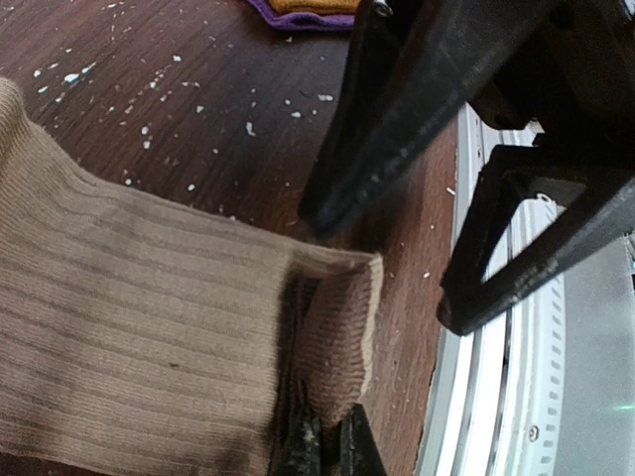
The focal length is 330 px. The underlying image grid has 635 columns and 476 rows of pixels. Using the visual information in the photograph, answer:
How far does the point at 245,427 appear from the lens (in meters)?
0.085

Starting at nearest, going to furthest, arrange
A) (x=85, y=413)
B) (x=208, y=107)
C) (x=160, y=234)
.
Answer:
1. (x=85, y=413)
2. (x=160, y=234)
3. (x=208, y=107)

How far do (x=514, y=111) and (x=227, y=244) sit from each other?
0.106 meters

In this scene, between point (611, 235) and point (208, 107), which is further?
point (208, 107)

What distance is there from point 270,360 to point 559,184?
0.105 m

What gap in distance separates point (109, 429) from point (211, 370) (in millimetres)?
35

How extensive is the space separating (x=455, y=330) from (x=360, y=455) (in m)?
0.042

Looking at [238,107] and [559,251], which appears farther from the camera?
[238,107]

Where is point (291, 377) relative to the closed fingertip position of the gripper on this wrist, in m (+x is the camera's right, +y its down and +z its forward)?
(-0.012, -0.013, 0.002)

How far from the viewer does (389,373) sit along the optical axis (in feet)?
0.381

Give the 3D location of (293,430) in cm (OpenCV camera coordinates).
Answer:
(-0.8, 4.6, 7.6)

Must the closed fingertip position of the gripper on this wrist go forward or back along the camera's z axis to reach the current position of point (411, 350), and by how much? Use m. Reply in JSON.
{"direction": "forward", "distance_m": 0.031}

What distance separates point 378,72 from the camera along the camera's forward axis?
0.073 m

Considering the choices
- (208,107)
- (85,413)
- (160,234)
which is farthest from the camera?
(208,107)

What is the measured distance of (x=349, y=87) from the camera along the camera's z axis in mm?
71

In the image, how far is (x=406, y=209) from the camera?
144 millimetres

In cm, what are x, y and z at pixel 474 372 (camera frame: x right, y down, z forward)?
(7.1, 6.0, 14.2)

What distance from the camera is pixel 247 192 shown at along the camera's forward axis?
11.0cm

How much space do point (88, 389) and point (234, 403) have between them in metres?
0.041

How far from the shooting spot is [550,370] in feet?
0.574

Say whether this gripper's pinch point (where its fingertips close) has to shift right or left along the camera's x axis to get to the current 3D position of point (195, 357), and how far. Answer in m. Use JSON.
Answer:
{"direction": "left", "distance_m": 0.037}

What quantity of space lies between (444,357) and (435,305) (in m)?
0.024

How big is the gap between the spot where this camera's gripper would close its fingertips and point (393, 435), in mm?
34

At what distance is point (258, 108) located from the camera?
0.397ft

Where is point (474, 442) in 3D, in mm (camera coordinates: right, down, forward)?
(70, 93, 129)

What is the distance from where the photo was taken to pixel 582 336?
220 mm

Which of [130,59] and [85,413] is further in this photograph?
[130,59]
